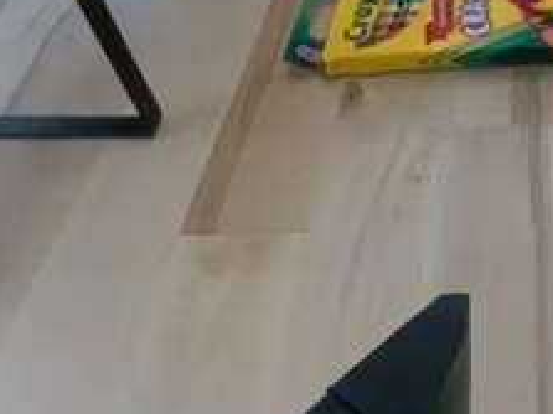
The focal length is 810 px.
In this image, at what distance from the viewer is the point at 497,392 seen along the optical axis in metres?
0.208

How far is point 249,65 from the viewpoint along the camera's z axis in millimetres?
339

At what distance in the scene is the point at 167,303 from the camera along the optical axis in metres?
0.263

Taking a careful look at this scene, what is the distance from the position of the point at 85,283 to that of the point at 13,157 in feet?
0.266

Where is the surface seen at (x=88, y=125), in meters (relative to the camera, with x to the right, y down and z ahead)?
(-0.070, -0.032, 0.337)

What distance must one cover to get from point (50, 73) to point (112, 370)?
0.541ft

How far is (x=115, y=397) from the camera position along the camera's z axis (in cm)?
24.5

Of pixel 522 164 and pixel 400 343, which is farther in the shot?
pixel 522 164

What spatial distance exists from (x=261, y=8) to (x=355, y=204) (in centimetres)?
13.4

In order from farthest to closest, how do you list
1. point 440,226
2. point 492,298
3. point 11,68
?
point 11,68, point 440,226, point 492,298

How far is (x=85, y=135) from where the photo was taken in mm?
334

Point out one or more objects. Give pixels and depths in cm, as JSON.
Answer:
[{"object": "flat yellow-and-green cardboard crayon box", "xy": [440, 8], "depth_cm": 31.3}]

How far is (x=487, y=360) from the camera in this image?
0.215 meters

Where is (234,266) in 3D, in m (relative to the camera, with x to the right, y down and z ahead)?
(-0.012, 0.019, 0.266)

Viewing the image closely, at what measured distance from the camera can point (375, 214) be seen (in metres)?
0.263

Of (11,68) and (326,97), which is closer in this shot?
(326,97)

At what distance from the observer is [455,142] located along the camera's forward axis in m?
0.275

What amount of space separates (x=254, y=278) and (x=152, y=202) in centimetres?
5.6
